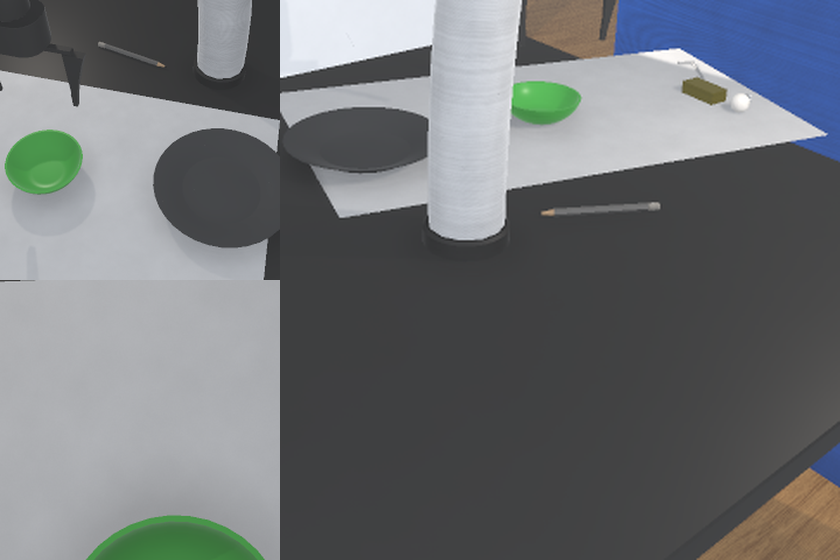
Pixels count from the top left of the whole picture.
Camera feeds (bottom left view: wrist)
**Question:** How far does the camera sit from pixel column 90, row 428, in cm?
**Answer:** 25.3 centimetres.

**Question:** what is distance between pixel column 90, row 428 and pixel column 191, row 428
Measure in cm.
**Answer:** 5.6 centimetres.

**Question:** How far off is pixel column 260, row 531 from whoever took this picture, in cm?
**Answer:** 25.1 centimetres.

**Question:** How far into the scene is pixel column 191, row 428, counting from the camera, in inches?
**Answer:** 9.9 inches.

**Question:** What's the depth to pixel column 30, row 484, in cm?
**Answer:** 25.4 centimetres.

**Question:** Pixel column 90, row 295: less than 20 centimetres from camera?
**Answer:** Nope.

